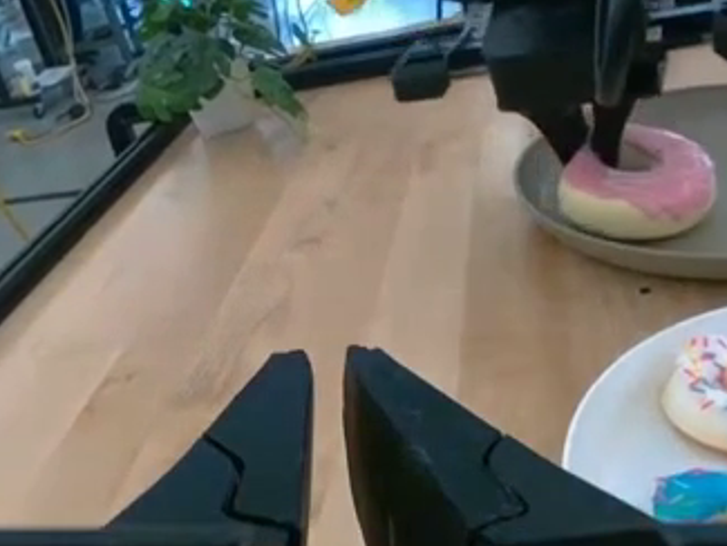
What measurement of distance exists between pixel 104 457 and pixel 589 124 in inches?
12.04

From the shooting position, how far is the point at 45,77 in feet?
11.473

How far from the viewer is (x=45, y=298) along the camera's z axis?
492 mm

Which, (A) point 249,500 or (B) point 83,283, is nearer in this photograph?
(A) point 249,500

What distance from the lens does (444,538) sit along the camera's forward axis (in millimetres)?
68

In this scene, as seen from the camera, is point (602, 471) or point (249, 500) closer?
point (249, 500)

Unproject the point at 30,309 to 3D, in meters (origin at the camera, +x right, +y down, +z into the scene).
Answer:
(-0.235, 0.027, 0.484)

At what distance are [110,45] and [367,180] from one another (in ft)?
11.412

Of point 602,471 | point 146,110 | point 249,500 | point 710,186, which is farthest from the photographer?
point 146,110

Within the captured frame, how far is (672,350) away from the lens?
0.314m

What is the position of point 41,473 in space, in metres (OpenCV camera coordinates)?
(-0.159, 0.099, 0.342)

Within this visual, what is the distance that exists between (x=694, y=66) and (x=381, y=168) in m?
0.256

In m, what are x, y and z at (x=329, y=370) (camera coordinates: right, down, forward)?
(-0.018, 0.049, 0.368)

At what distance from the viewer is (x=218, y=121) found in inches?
26.38

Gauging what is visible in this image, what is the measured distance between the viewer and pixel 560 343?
1.159 ft

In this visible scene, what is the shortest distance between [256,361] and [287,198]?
0.639ft

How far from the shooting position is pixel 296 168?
591 mm

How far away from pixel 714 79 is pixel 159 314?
0.434 m

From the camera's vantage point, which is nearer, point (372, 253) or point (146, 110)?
point (372, 253)

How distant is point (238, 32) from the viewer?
2.163ft

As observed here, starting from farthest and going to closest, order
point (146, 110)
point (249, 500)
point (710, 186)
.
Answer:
point (146, 110) > point (710, 186) > point (249, 500)

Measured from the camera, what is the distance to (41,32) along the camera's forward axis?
11.306 ft

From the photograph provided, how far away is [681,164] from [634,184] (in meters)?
0.026
